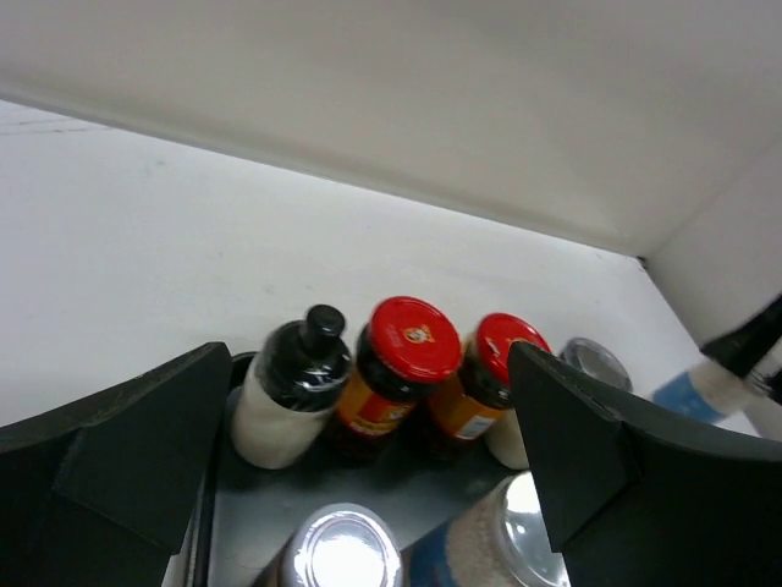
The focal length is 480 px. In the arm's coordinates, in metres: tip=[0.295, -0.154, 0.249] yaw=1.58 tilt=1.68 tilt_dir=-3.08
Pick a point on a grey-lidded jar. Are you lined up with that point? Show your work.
Grey-lidded jar: pixel (595, 363)
Spot straight below the gripper: (223, 572)
Gap right in the image ≈ 0.229 m
Gap up in the image ≈ 0.140 m
Image right, in the arm's axes = (cos(yaw), sin(yaw)) = (cos(1.58), sin(1.58)) = (-0.009, 1.000)
Image up, in the arm's axes = (-sin(yaw), cos(yaw)) = (-1.000, -0.009)
Move = gap right * image right + gap up * image up = 0.229 * (-0.009, 1.000) + 0.140 * (-1.000, -0.009) = (-0.142, 0.228) m
Target = tip + move = (0.295, -0.154) + (-0.142, 0.228) = (0.153, 0.074) m
Length of the move = sqrt((-0.142)^2 + 0.228^2) = 0.269 m
Lined up (within 0.02 m)? 0.269 >= 0.02, so no
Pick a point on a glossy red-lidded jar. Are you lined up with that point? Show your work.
Glossy red-lidded jar: pixel (414, 341)
Spot straight below the gripper: (223, 572)
Gap right in the image ≈ 0.070 m
Gap up in the image ≈ 0.107 m
Image right, in the arm's axes = (cos(yaw), sin(yaw)) = (cos(1.58), sin(1.58)) = (-0.009, 1.000)
Image up, in the arm's axes = (-sin(yaw), cos(yaw)) = (-1.000, -0.009)
Move = gap right * image right + gap up * image up = 0.070 * (-0.009, 1.000) + 0.107 * (-1.000, -0.009) = (-0.108, 0.069) m
Target = tip + move = (0.295, -0.154) + (-0.108, 0.069) = (0.187, -0.085) m
Length of the move = sqrt((-0.108)^2 + 0.069^2) = 0.128 m
Lined up (within 0.02 m)? 0.128 >= 0.02, so no
